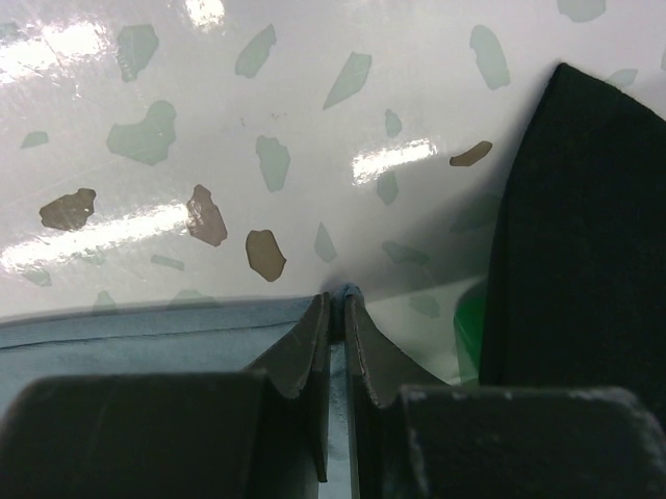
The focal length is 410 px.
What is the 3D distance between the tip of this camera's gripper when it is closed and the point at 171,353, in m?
0.07

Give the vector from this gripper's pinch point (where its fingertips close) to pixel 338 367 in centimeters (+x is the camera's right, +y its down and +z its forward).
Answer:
(0.0, 2.5, 1.0)

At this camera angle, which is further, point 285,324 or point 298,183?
point 285,324

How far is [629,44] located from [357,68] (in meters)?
0.08

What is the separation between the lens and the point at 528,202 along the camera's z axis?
0.385 ft

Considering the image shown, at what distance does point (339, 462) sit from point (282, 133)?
147mm

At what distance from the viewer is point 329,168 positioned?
0.13 m

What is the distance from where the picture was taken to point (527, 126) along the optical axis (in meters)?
0.13

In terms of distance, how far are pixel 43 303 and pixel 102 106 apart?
0.239 ft

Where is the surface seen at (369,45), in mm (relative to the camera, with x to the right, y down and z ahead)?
(8, -58, 112)

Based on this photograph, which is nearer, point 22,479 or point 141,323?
point 22,479

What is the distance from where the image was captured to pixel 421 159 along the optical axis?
0.13 meters

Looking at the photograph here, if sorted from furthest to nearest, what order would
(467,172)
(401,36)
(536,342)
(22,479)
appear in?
(467,172), (401,36), (536,342), (22,479)

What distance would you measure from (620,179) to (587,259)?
3.4cm

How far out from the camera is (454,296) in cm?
16.0

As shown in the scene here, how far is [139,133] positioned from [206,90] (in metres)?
0.02

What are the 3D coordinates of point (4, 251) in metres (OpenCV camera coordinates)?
(-0.106, -0.002, 0.127)

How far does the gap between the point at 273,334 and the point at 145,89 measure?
91 mm

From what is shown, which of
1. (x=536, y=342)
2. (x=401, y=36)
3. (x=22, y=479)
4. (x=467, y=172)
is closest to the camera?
(x=22, y=479)

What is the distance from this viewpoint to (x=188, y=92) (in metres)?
0.11

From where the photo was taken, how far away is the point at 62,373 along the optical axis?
151 millimetres

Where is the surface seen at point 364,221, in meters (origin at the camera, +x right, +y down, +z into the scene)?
(0.008, -0.012, 0.139)

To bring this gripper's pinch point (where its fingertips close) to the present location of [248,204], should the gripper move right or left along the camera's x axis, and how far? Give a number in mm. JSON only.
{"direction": "left", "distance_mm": 28}

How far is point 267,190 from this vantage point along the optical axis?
129 mm

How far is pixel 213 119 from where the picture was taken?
0.12m

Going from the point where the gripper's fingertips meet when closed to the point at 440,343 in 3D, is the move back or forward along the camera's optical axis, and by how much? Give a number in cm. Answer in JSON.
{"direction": "forward", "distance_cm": 2.3}

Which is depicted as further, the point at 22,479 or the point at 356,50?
the point at 356,50
